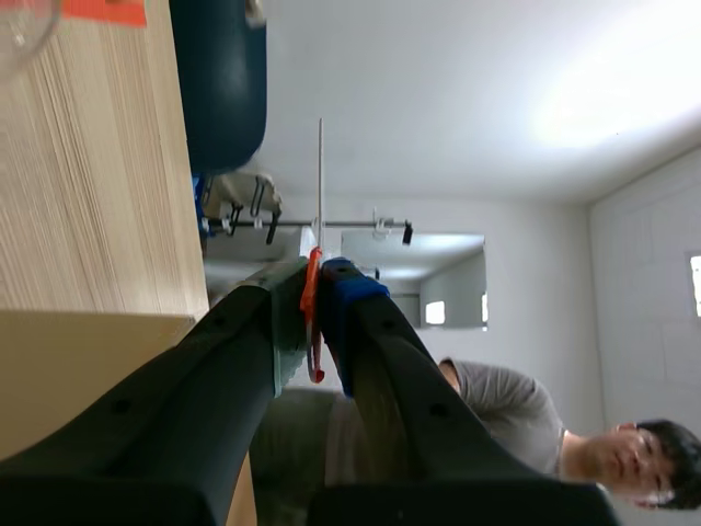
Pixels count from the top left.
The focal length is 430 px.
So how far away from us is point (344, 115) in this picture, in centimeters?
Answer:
162.9 centimeters
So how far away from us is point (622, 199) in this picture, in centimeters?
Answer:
221.7 centimeters
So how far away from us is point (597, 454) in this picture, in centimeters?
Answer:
89.8 centimeters
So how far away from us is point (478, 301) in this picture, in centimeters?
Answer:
250.3 centimeters
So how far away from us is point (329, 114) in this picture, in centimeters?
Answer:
162.1 centimeters
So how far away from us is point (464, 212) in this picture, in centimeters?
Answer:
250.5 centimeters
